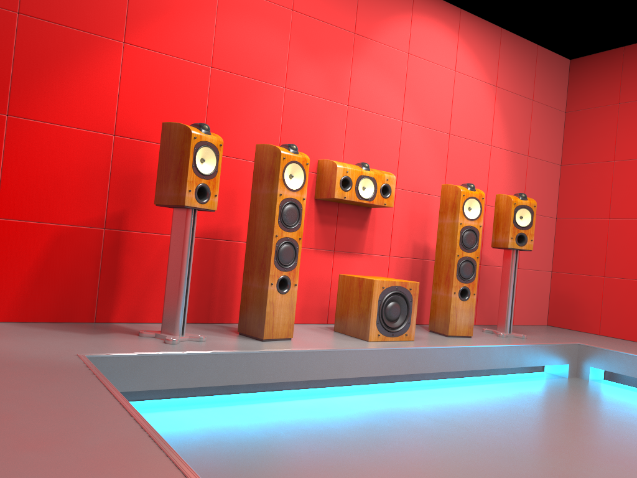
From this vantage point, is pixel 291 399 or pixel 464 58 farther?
pixel 464 58

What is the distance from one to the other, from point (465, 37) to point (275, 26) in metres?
1.75

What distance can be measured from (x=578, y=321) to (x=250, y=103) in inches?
137

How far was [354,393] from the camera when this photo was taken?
2.97m

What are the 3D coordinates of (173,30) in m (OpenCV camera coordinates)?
(-0.81, -1.17, 3.09)

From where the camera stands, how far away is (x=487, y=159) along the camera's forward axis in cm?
459

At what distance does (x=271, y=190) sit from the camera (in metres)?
2.89

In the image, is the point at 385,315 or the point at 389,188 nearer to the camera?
the point at 385,315

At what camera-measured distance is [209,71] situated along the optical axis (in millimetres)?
3218

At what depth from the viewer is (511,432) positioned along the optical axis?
8.27 feet

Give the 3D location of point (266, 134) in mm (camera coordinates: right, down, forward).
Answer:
(-324, -654, 3440)

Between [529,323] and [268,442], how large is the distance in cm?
357

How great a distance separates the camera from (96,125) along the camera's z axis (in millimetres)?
2887

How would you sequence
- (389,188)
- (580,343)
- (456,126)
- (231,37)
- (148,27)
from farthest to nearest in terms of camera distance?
(456,126)
(580,343)
(389,188)
(231,37)
(148,27)

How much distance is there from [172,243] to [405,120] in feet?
6.99

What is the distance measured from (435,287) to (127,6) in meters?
2.59

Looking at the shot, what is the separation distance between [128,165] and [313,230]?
1.25 m

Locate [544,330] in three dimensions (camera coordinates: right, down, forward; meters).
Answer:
(1.92, 0.78, 4.71)

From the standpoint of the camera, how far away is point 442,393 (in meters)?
3.16

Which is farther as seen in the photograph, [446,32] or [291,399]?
[446,32]

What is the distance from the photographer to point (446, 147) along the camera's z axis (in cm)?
432

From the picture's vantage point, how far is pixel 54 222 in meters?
2.79

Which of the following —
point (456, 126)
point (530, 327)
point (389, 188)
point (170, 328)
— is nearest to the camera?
point (170, 328)
